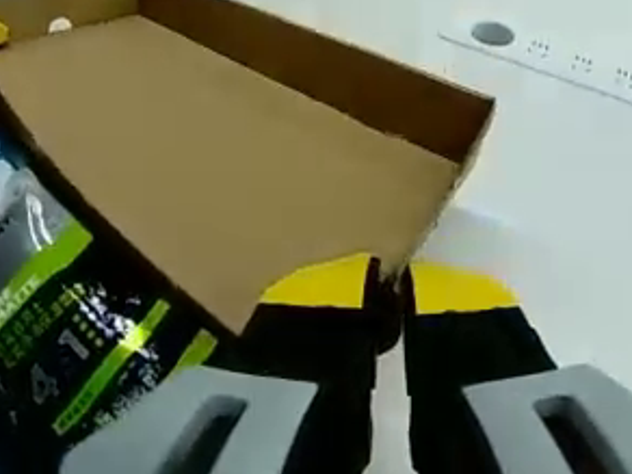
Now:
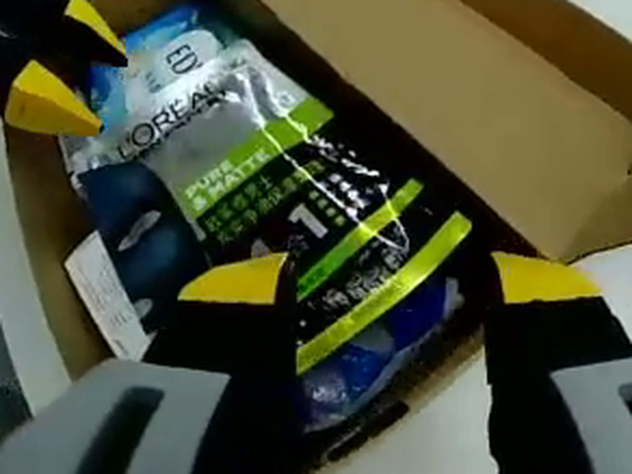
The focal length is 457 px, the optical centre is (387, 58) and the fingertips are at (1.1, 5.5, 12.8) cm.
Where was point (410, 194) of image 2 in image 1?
[159, 313]
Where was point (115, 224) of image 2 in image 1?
out of view
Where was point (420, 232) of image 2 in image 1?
[172, 350]
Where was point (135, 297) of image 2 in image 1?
out of view
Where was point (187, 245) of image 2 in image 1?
out of view
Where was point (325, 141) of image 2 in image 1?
[86, 264]
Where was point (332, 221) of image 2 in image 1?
[92, 344]
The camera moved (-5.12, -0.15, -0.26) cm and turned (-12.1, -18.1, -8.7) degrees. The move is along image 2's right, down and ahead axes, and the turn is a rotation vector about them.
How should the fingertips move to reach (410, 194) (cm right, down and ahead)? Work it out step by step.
Same point in image 1: (159, 313)
Lens distortion: too large to triangulate
Depth ~ 16.0 cm
Right of the camera = (x - centre x) * depth / focal length = (410 - 387) * 16.0 / 457 = 0.8 cm
Down from the camera = (y - centre y) * depth / focal length = (194 - 58) * 16.0 / 457 = 4.8 cm
Offset = (right, down, depth) - fingertips = (0.8, 4.8, 16.0) - (1.1, 5.5, 12.8) = (-0.3, -0.7, 3.2) cm
Between the fingers? no
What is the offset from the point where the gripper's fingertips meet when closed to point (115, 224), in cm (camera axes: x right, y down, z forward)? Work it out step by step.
Same point in image 1: out of view, so can't triangulate
Depth ~ 16.1 cm
Right of the camera ~ -11.6 cm
Down from the camera ~ 7.1 cm
Offset = (right, down, depth) - fingertips = (-11.6, 7.1, 16.1) - (1.1, 5.5, 12.8) = (-12.7, 1.6, 3.3) cm
Between the fingers? no
